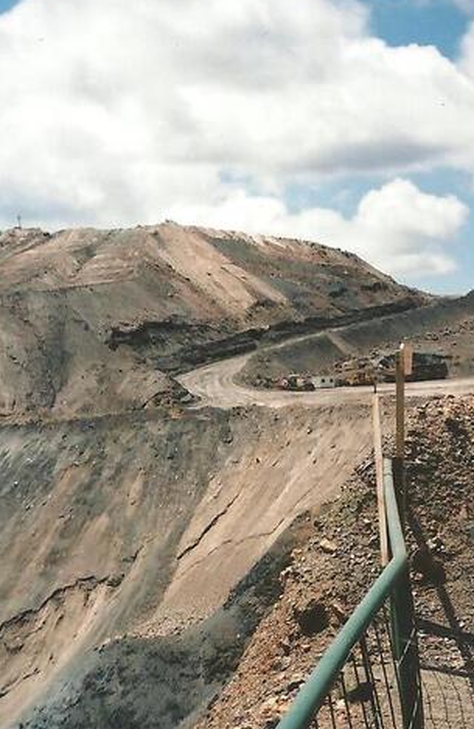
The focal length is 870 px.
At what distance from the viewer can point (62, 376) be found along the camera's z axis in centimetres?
3491

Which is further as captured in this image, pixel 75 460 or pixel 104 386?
pixel 104 386

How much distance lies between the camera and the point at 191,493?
64.0 feet

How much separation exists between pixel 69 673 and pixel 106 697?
1788mm

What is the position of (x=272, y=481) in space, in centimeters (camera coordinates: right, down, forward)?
(73, 239, 1784)

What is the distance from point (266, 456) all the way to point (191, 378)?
16745mm

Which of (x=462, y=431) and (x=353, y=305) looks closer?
(x=462, y=431)

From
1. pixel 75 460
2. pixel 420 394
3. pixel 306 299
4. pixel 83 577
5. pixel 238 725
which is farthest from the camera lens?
pixel 306 299

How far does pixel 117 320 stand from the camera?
39412 millimetres

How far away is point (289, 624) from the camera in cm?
979

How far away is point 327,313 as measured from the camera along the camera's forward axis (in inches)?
1914

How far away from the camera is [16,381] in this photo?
113 ft

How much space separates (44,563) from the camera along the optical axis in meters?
20.0

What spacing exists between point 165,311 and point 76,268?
27.1ft

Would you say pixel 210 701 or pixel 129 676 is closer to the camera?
pixel 210 701

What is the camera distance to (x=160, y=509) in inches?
769

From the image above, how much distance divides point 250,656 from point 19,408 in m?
23.7

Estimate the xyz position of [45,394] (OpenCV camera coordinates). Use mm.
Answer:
(-7267, 1152, 33819)

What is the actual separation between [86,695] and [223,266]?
3797 centimetres

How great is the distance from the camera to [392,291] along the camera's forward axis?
5632 centimetres

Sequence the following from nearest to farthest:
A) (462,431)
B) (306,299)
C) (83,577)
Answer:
(462,431)
(83,577)
(306,299)

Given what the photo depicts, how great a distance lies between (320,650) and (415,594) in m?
1.12

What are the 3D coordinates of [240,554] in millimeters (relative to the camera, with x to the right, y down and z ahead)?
(53, 3372, 15381)
